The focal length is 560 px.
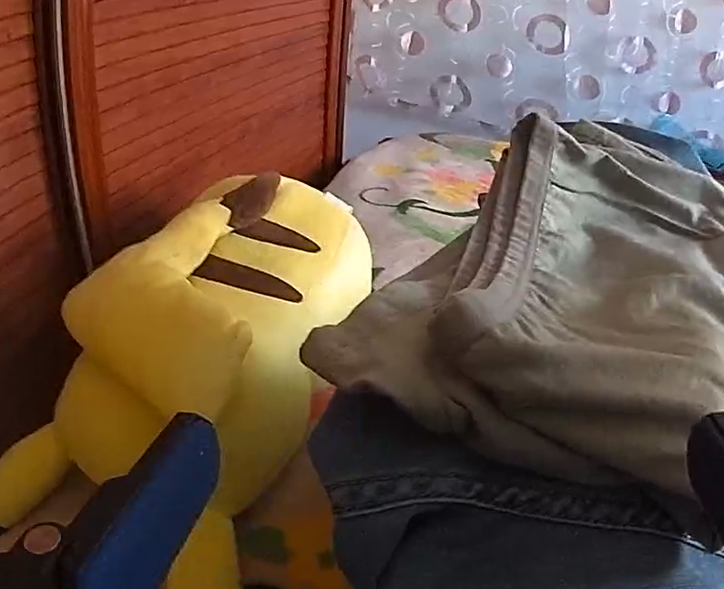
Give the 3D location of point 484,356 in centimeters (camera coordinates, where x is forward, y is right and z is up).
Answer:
(14.9, 3.3, -1.7)

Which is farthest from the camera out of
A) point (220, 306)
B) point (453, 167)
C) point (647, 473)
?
point (453, 167)

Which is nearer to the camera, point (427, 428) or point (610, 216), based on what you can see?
point (427, 428)

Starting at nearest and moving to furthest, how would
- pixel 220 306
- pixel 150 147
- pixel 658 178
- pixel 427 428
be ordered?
pixel 427 428 → pixel 658 178 → pixel 220 306 → pixel 150 147

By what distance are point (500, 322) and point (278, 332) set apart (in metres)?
0.330

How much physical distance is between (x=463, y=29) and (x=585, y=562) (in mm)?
1918

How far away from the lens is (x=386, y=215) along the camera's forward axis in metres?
0.891

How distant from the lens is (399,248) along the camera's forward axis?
2.655 feet

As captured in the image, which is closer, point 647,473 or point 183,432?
point 183,432

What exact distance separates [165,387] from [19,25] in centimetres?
35.6

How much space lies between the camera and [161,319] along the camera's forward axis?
0.394 metres

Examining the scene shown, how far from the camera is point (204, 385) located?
38.2 centimetres

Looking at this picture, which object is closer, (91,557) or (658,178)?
(91,557)

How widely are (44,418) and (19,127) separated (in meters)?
0.314

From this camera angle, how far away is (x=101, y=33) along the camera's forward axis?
19.37 inches

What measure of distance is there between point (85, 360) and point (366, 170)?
73.9 centimetres

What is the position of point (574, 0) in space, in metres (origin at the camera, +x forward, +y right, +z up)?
(1.568, 0.668, 0.964)

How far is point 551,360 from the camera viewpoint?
0.470 feet

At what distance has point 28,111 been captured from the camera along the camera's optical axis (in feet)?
1.488

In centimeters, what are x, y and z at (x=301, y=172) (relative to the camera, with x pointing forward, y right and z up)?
(106.6, -11.9, 23.1)

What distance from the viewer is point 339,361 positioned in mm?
162

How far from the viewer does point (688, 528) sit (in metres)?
0.133

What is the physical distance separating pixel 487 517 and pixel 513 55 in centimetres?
187.4
